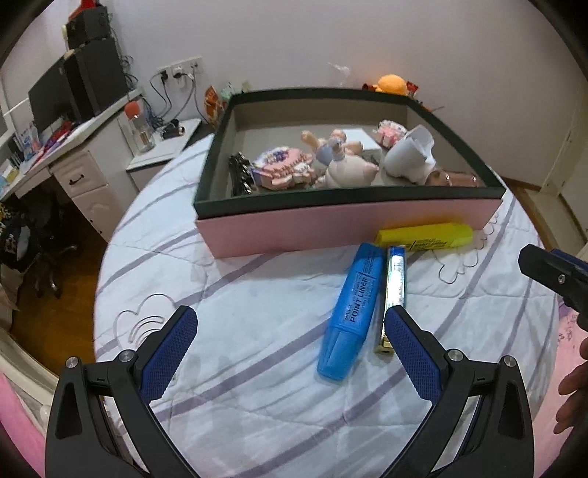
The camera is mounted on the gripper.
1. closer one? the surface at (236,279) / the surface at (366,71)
the surface at (236,279)
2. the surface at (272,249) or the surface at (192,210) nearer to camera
the surface at (272,249)
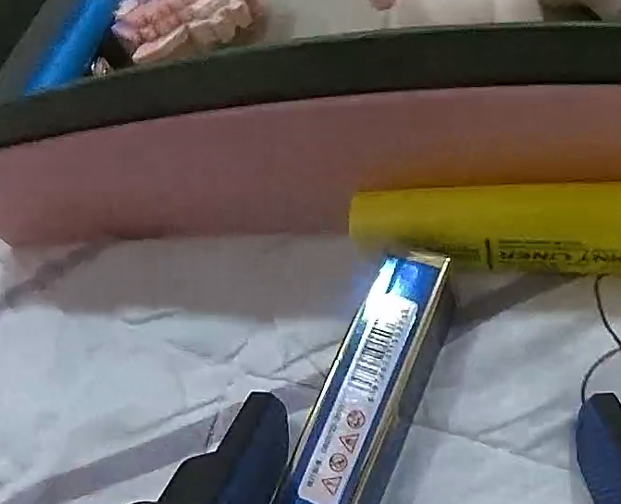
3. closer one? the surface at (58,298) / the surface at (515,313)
the surface at (515,313)
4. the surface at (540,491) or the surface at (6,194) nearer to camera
the surface at (540,491)
